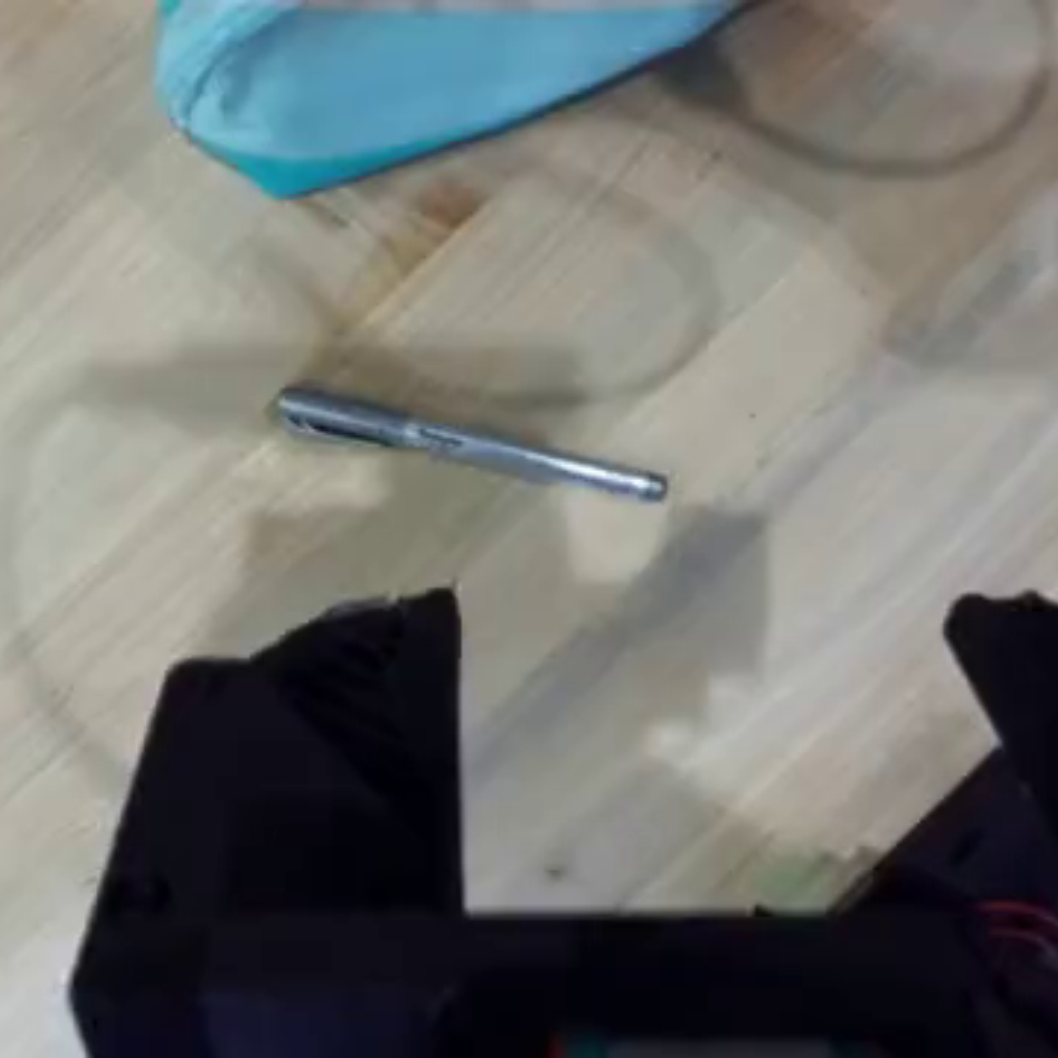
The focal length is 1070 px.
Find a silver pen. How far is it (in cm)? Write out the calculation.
Pixel: (468, 451)
Opposite edges: (274, 403), (668, 485)
Span in pixels = √((668 - 274)² + (485 - 403)²) = 402 px
True span ≈ 14.4 cm
Depth = focal length · true span / span in pixels = 1070 · 14.4 / 402 = 38.3 cm
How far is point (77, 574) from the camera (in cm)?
37.5
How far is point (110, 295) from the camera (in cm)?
36.9
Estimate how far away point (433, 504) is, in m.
0.387
